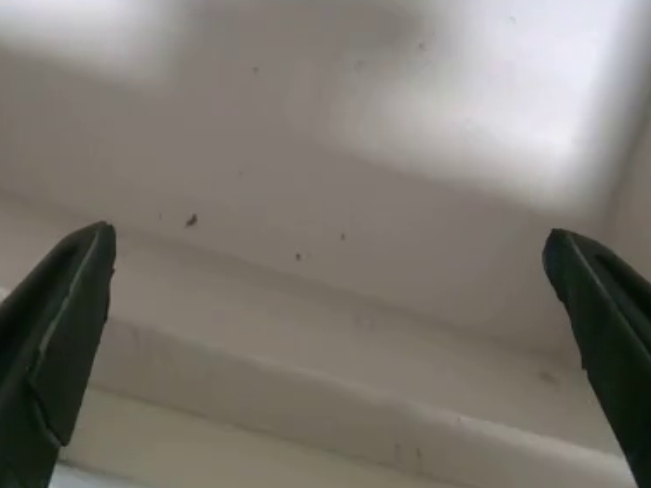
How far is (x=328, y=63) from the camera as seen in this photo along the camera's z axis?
0.266 metres

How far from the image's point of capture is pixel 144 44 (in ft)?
0.855

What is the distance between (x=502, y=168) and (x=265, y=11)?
0.133 m

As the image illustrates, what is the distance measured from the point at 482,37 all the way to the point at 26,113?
215 millimetres

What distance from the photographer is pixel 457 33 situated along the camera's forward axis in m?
0.264

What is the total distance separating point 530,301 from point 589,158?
73 millimetres

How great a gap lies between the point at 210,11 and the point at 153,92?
4.6cm

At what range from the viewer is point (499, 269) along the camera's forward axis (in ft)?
0.923

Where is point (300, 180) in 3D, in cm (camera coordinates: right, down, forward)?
(-1.2, -3.0, 27.3)

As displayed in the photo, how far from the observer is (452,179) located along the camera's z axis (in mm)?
275

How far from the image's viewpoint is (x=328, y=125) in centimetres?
27.0

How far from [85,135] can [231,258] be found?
0.090 meters

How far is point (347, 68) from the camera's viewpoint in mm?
267

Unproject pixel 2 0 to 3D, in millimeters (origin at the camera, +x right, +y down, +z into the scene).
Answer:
(-148, -112, 251)

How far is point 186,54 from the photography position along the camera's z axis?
0.862 ft

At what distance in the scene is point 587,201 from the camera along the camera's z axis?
27.0 cm

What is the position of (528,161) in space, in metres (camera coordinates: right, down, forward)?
(0.095, -0.039, 0.273)
